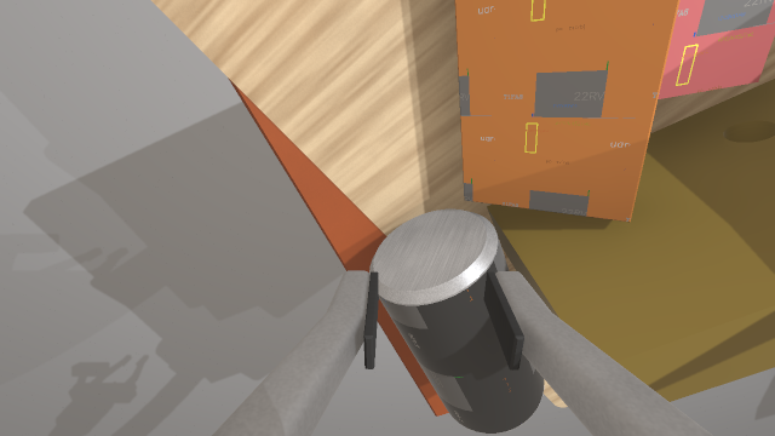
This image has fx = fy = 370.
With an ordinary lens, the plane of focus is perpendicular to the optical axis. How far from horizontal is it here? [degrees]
31
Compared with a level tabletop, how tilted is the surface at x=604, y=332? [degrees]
90
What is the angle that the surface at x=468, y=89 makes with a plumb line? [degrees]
55
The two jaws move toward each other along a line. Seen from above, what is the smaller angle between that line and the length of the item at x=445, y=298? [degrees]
67
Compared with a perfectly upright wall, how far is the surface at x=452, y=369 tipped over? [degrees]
68
